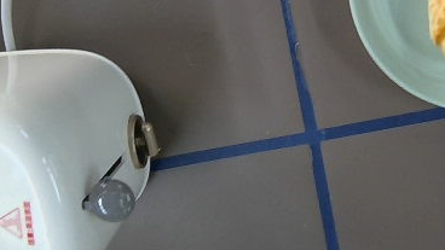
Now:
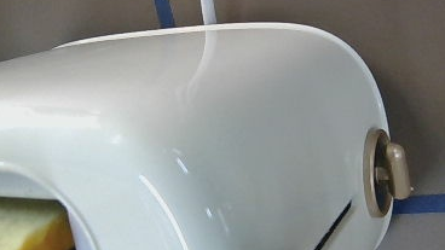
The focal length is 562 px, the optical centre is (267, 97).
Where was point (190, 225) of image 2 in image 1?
[32, 165]
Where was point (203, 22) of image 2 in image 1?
[6, 49]
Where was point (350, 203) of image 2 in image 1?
[120, 158]
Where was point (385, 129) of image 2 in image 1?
[140, 115]
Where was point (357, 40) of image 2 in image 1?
[119, 59]
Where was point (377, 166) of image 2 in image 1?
[137, 137]
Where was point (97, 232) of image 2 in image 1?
out of view
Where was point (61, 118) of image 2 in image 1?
out of view
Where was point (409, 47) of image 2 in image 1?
[153, 63]
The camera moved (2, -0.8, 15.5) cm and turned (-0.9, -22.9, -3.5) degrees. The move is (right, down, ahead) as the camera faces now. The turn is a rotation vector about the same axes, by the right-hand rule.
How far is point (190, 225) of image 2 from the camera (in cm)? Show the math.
Match in image 1: (32, 165)
Lens distortion: small
Without the rotation = (32, 165) rotated by (0.9, 22.9, 3.5) degrees = (266, 144)
Shift in y = 144 - 225 = -81 px
Pixels from centre = 144 - 97 = 47 px
Depth = (focal length × move down - pixels from centre × move ahead) / shift = (562 × (-0.8) - 47 × 15.5) / (-81) = (-449.6 - 728.5) / (-81) = -1178.1 / (-81) = 14.5 cm
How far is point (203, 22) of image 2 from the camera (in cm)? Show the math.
Match in image 1: (6, 49)
Lens distortion: small
Without the rotation = (6, 49) rotated by (0.9, 22.9, 3.5) degrees = (250, 37)
Shift in x = 250 - 203 = 47 px
Pixels from centre = 250 - 267 = -17 px
Depth = (focal length × move right - pixels from centre × move ahead) / shift = (562 × 2 - (-17) × 15.5) / 47 = (1124 - (-263.5)) / 47 = 1387.5 / 47 = 29.5 cm
